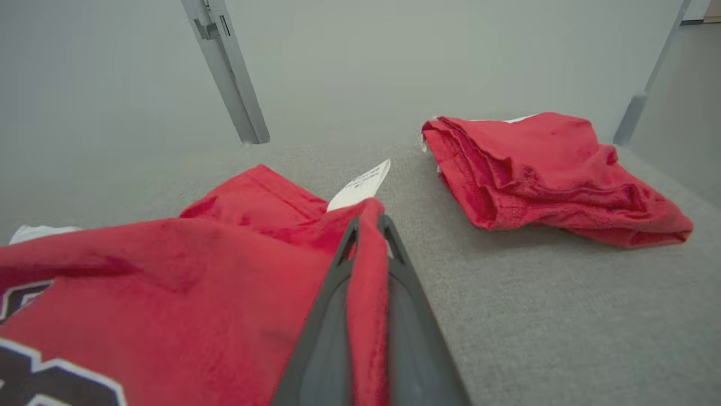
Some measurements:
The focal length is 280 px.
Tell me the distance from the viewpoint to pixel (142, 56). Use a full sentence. Pixel (142, 56) lies at roughly 55.5 cm from the camera.
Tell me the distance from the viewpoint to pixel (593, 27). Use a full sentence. Pixel (593, 27) lies at roughly 56.3 cm from the camera.
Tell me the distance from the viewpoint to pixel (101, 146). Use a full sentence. Pixel (101, 146) lies at roughly 66.8 cm from the camera.
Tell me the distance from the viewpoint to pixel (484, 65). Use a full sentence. Pixel (484, 65) lies at roughly 59.9 cm from the camera.
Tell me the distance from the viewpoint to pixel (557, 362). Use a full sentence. Pixel (557, 362) lies at roughly 13.5 cm from the camera.
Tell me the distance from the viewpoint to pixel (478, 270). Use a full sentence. Pixel (478, 270) lies at roughly 17.9 cm from the camera.
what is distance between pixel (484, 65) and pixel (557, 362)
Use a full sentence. The vector from pixel (484, 65) to pixel (557, 362) has a length of 62.5 cm.
